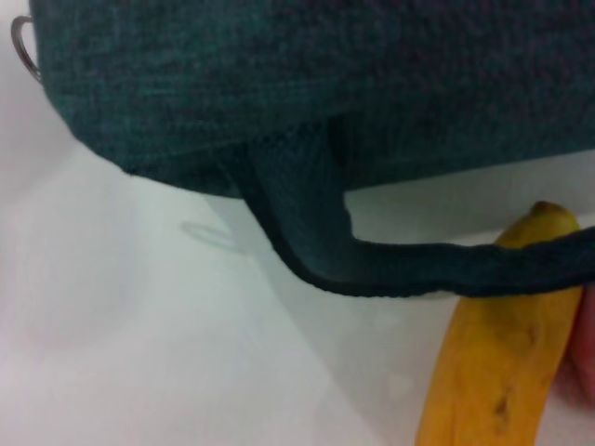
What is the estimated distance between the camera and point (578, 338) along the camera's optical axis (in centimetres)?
18.7

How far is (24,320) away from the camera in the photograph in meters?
0.28

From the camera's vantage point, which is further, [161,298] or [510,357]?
[161,298]

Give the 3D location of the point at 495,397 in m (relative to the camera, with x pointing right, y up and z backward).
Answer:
(0.058, -0.052, -0.172)

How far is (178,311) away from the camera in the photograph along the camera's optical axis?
0.867 ft

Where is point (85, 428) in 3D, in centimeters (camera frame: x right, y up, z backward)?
(-10.0, -9.3, -26.0)

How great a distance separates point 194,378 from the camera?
254 mm

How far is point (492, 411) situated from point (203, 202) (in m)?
0.17

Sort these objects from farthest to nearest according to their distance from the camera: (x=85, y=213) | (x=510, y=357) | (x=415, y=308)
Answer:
(x=85, y=213) → (x=415, y=308) → (x=510, y=357)

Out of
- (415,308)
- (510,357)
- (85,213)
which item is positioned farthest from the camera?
(85,213)

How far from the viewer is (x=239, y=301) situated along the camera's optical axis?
0.26 meters

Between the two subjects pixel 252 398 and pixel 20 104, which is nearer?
pixel 252 398

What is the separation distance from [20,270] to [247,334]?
0.422 ft

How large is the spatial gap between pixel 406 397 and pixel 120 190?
0.566ft

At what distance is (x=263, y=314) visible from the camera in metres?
0.25

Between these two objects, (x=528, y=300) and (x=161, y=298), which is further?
(x=161, y=298)

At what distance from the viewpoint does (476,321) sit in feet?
0.61

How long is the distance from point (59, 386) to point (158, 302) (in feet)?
0.20

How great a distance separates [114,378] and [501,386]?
6.88 inches

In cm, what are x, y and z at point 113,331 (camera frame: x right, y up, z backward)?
(-9.1, -5.1, -27.0)

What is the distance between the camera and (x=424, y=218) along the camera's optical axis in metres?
0.25

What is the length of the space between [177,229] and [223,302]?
1.76 inches

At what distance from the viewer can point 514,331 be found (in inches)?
7.02
